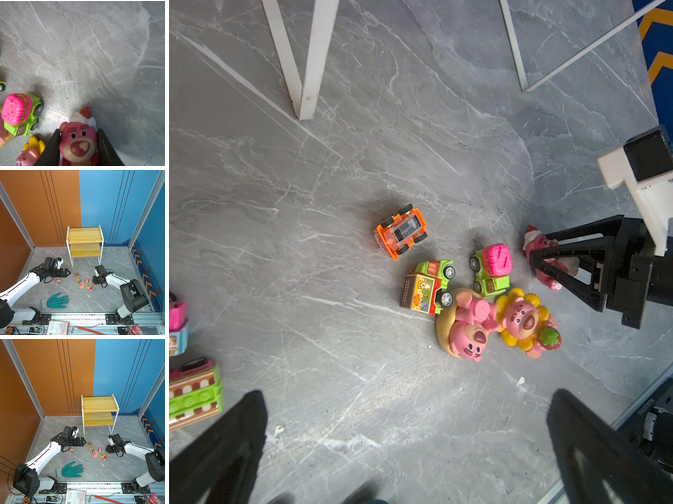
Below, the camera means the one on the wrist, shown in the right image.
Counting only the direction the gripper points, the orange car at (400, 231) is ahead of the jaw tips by 155 millimeters.
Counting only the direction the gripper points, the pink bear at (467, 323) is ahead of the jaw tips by 137 millimeters.
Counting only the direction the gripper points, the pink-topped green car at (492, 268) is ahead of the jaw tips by 176 millimeters.
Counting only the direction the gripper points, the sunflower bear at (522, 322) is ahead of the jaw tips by 167 millimeters.
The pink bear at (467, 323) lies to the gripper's right.
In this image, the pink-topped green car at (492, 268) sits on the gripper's right.
